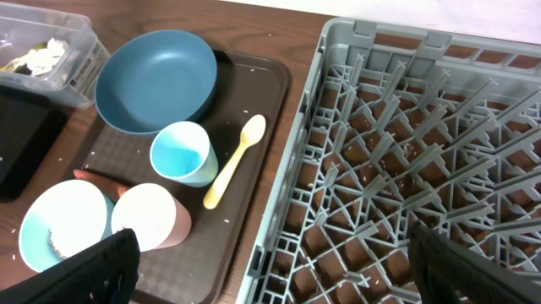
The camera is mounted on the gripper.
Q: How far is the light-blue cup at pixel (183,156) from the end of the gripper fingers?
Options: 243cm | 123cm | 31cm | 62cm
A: 31cm
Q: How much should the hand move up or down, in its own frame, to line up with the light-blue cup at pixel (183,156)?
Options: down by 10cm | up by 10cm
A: down by 10cm
